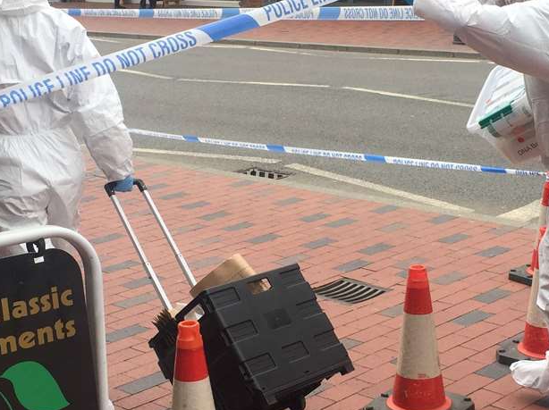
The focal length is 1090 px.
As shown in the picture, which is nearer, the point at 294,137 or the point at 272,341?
the point at 272,341

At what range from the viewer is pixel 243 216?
7.54 m

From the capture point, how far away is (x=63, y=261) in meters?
2.98

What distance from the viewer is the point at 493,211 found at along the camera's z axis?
25.1 ft

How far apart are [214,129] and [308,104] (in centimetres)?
157

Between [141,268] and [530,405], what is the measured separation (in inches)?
105

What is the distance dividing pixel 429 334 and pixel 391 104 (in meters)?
8.16

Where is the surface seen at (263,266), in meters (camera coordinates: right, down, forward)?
(-0.06, 0.36, 6.35)

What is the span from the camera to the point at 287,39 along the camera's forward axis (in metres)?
20.6

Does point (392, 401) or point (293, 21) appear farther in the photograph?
point (293, 21)

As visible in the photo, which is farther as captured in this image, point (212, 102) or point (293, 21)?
point (293, 21)

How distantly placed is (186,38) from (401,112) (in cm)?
844

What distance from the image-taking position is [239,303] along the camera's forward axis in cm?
402

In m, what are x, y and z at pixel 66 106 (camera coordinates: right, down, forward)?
(-0.81, -0.39, 4.33)

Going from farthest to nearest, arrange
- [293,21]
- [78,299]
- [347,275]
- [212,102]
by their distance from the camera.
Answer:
[293,21]
[212,102]
[347,275]
[78,299]

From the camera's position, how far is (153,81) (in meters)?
15.0

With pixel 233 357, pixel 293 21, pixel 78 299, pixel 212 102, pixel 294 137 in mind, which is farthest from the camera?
pixel 293 21

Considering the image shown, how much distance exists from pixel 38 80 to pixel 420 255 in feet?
10.9

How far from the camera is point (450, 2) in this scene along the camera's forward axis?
12.0 ft

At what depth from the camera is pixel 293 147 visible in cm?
1018

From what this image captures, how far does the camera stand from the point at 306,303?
4.15 metres

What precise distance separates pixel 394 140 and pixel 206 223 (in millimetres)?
3303

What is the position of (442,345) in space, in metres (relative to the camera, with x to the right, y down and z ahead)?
(0.78, 0.66, 5.08)
